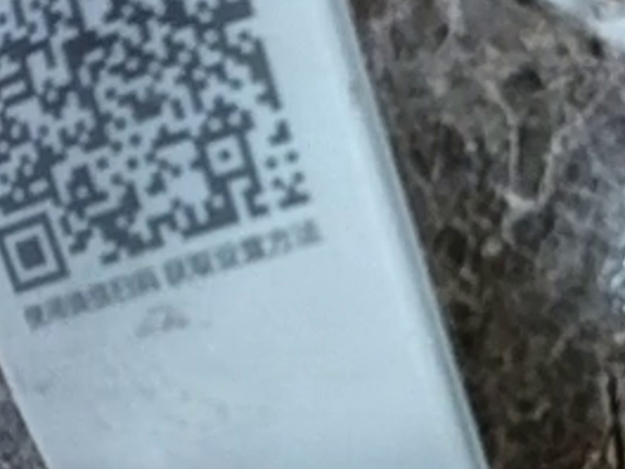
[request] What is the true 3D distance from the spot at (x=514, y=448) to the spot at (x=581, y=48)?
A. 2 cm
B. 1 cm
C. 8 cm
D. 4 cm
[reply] D.
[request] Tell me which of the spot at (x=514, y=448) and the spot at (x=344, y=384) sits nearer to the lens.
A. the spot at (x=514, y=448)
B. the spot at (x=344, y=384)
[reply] B.
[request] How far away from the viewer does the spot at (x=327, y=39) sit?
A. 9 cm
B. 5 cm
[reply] B.
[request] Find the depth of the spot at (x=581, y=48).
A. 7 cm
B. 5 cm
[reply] A.
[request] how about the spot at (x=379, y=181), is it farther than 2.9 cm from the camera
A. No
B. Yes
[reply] B.
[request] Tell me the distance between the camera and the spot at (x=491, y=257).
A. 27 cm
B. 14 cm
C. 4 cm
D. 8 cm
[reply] D.
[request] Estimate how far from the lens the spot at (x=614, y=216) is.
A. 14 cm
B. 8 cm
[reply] B.
